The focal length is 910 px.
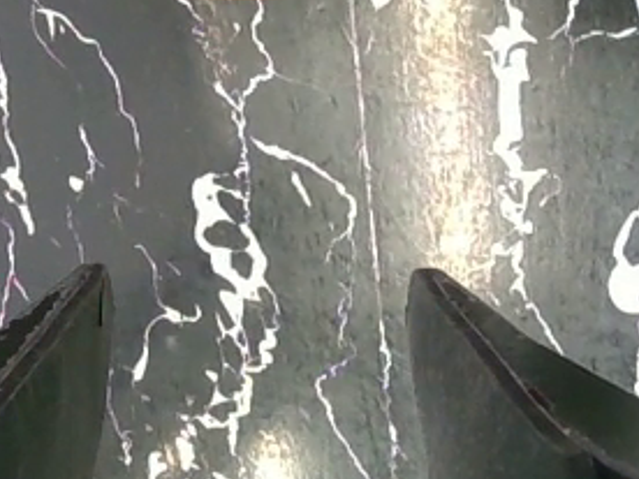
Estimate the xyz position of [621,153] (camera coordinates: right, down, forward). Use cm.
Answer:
(7.4, -2.1, 22.7)

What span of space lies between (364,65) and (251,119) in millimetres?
43

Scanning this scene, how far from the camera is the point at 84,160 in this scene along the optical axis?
31.0 cm

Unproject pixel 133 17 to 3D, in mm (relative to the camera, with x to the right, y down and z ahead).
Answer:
(-58, -69, 276)

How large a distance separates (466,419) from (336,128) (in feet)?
0.518

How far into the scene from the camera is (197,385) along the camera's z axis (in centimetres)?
33.0

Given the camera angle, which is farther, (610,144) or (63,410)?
(610,144)

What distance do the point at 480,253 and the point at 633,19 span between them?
0.250 feet

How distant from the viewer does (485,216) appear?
25.1cm

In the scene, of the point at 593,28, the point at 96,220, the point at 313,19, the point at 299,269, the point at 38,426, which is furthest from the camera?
the point at 96,220

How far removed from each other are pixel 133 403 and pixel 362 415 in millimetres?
100

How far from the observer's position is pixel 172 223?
30.4 centimetres

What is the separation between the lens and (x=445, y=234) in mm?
259

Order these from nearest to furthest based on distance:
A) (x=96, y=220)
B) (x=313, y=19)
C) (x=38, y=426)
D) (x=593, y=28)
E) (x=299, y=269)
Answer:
(x=38, y=426) → (x=593, y=28) → (x=313, y=19) → (x=299, y=269) → (x=96, y=220)

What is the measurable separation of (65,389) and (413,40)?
153mm

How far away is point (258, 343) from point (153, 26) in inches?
4.35

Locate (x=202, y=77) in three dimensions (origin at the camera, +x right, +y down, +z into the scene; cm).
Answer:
(-3.6, -5.0, 27.4)

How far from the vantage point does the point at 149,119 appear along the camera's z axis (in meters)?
0.290

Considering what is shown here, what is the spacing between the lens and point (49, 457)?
108 millimetres

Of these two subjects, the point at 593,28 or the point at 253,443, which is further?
the point at 253,443

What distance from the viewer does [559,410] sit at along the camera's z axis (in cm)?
9.2

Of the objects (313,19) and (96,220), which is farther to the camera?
(96,220)

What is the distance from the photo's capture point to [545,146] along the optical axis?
23.5 centimetres
